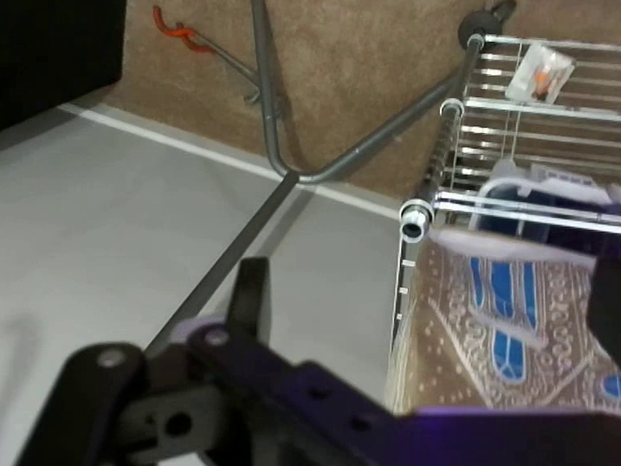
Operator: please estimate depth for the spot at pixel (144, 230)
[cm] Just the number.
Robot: 125.6
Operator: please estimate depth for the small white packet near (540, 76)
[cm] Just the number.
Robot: 111.0
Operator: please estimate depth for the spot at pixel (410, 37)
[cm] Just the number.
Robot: 137.9
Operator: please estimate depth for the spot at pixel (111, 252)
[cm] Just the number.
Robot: 117.8
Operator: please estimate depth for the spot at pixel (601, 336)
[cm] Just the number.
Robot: 15.5
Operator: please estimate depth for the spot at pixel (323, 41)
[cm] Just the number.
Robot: 144.8
